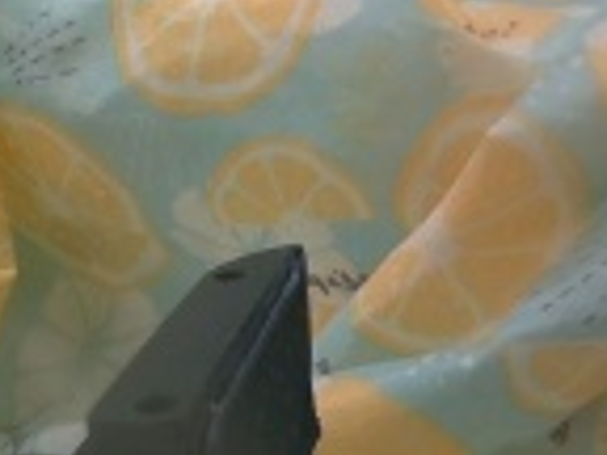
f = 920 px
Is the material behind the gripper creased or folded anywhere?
Yes, on the right side.
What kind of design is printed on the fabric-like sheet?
It has orange citrus slices and pale flowers printed on a blue-green background.
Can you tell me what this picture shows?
A dark gripper finger reaches up from the bottom of the view in front of a rumpled, colourful sheet with a fruit print.
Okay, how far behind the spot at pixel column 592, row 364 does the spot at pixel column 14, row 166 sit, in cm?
Compared with the spot at pixel column 592, row 364, the spot at pixel column 14, row 166 is farther from the lens by 8.0 cm.
